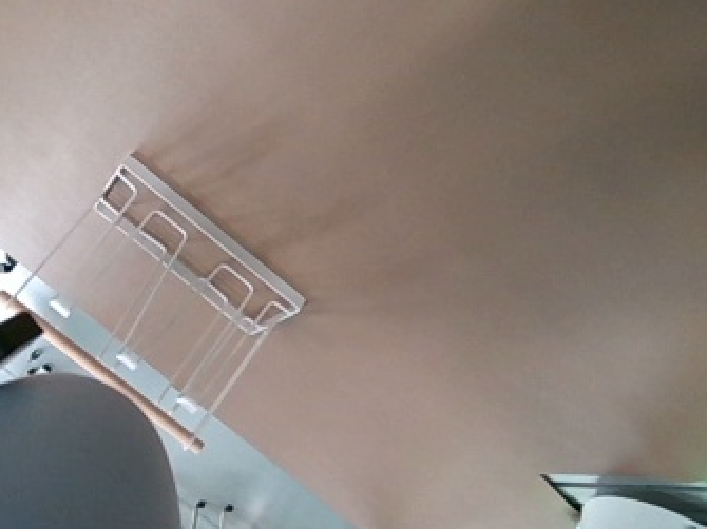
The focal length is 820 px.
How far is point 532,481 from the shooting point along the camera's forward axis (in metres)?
0.894

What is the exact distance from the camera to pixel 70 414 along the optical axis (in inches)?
6.20

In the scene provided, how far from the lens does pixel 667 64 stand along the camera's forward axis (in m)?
0.423

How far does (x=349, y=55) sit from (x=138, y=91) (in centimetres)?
23.4

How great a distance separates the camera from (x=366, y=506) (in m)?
1.275

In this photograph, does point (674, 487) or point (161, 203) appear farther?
point (161, 203)

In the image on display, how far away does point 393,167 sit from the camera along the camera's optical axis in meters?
0.589

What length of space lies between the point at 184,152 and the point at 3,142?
12.37 inches

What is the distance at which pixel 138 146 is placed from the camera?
2.456ft

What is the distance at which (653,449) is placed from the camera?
72.0cm

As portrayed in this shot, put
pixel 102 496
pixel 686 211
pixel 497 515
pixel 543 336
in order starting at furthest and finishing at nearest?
pixel 497 515 > pixel 543 336 > pixel 686 211 > pixel 102 496

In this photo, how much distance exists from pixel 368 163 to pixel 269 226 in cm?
17.5

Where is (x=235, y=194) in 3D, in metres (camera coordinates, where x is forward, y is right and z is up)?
(0.731, -0.107, 0.062)

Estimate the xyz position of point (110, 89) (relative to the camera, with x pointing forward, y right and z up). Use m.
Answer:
(0.697, -0.211, 0.152)

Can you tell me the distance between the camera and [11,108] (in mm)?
820

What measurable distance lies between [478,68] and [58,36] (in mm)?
377

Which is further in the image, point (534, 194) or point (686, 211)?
point (534, 194)

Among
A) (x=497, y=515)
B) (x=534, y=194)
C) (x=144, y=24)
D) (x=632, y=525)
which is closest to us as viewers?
(x=534, y=194)

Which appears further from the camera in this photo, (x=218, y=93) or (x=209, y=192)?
(x=209, y=192)

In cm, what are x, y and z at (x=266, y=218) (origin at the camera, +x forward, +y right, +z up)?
(73.4, -7.9, 4.1)

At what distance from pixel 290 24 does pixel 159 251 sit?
1.378 ft

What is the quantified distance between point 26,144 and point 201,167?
0.902 ft

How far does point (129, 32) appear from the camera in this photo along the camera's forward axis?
0.616 meters
